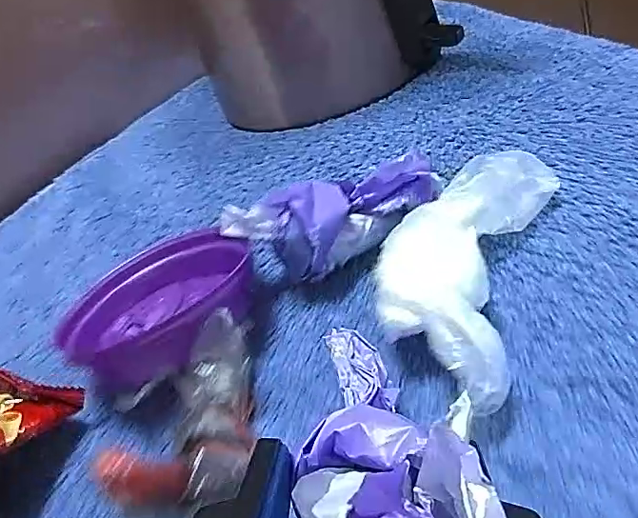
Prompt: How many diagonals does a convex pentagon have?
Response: A convex pentagon has five diagonals.

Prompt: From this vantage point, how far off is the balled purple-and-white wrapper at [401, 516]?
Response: approximately 76 mm

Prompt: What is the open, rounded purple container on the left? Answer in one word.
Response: Bowl

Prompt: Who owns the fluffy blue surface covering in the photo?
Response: The photo can't tell us who owns it.

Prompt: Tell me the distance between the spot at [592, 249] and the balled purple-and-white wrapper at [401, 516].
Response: approximately 143 mm

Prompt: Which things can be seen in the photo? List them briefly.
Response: Purple bowl, crumpled wrappers, white plastic bag, red packet, metallic container, blue fluffy cloth

